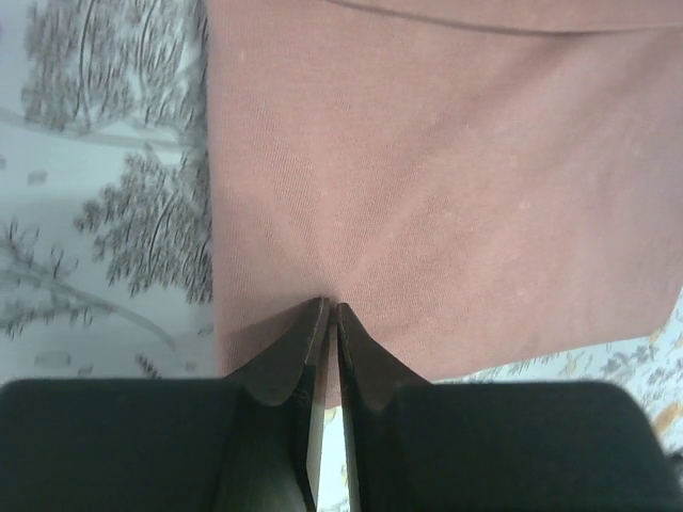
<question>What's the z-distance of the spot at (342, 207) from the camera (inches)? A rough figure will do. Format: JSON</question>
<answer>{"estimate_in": 6}</answer>
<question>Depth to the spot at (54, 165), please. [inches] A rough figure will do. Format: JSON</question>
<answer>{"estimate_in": 4}</answer>
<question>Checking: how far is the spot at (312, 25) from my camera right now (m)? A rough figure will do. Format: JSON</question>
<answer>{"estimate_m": 0.12}</answer>
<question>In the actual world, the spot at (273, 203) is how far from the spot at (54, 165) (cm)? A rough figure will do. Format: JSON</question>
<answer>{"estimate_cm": 6}</answer>
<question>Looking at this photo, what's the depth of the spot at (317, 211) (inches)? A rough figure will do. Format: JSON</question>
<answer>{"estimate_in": 5}</answer>
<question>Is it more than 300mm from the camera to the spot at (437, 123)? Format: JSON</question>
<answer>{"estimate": false}</answer>
